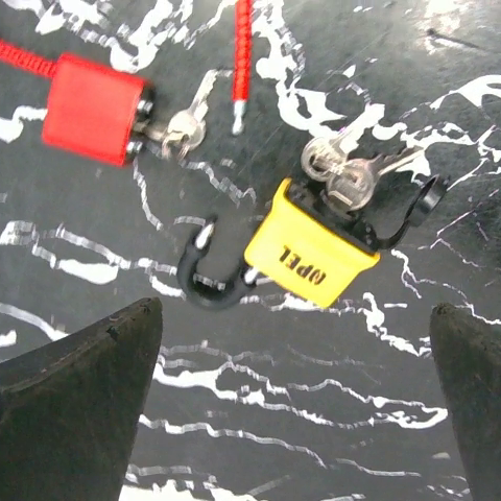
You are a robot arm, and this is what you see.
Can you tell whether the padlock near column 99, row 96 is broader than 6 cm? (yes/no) no
